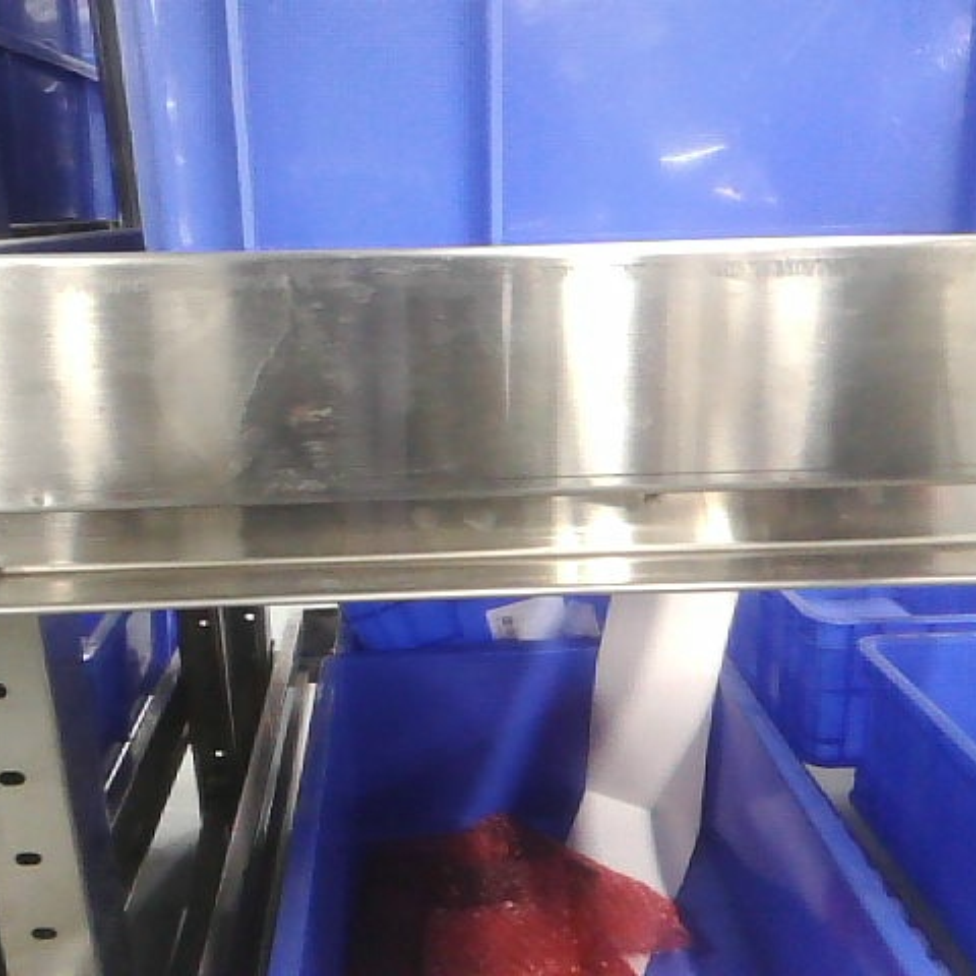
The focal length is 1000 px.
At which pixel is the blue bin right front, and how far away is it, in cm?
(966, 787), 76.1 cm
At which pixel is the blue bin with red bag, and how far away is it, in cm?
(395, 739), 90.7 cm
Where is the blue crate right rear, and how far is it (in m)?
(804, 649), 1.013 m
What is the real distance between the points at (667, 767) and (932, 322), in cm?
66.7
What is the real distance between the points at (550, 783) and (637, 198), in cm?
74.0
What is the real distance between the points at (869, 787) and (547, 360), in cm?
80.5
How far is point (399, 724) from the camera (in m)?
0.903
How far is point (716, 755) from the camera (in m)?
0.848
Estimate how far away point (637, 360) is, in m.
0.273
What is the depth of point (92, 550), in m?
0.312
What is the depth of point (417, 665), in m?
0.897
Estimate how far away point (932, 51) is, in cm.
27.3
